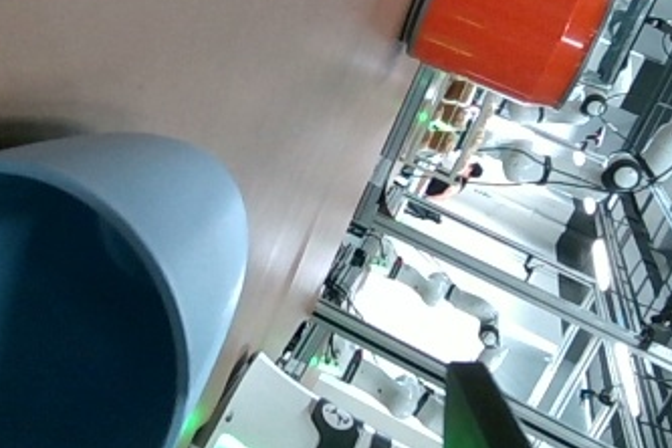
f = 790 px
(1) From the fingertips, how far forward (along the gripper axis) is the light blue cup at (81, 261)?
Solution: The approach depth from the fingertips to the light blue cup at (81, 261) is about 5.9 centimeters.
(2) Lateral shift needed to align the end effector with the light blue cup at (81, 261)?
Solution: The sideways correction needed to align the end effector with the light blue cup at (81, 261) is 4.2 centimeters left.
